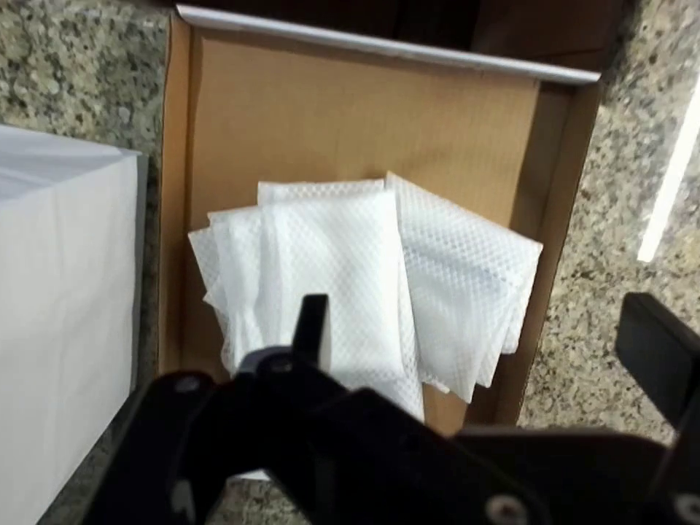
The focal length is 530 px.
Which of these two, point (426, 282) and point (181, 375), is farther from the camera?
point (426, 282)

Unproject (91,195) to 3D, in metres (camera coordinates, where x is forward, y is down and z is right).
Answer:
(0.370, -0.045, -0.173)

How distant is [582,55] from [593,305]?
0.23m

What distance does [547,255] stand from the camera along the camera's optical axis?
0.48m

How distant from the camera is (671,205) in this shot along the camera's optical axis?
468 mm

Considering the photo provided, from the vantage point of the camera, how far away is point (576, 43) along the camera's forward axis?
451 millimetres

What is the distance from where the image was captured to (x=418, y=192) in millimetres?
453

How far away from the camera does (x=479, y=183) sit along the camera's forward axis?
1.529ft

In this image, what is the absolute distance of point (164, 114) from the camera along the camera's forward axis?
0.41 m

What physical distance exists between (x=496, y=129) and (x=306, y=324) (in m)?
0.37

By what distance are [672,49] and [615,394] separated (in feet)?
1.06

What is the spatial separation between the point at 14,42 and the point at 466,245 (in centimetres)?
39.3

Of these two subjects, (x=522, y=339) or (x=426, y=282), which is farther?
(x=522, y=339)

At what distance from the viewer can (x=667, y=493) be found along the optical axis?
70 mm

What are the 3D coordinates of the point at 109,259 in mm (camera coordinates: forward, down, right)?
(421, -2, -183)

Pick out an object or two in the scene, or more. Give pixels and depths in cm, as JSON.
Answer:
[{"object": "shallow cardboard tray", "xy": [360, 101], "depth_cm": 44.7}, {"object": "white paper bag", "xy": [24, 313], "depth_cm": 31.6}]

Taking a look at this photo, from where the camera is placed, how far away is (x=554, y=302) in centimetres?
49.6
